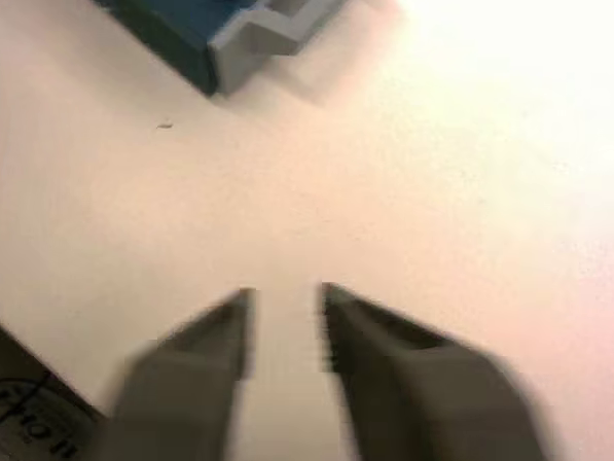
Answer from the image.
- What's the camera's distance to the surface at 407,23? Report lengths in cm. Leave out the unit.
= 41.3
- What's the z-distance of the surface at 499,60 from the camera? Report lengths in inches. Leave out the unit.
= 16.3
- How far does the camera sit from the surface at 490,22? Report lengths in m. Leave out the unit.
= 0.420
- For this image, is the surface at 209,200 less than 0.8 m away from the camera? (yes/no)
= yes
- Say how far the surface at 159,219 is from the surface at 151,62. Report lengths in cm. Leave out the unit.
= 14.8
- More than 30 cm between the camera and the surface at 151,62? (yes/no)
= yes
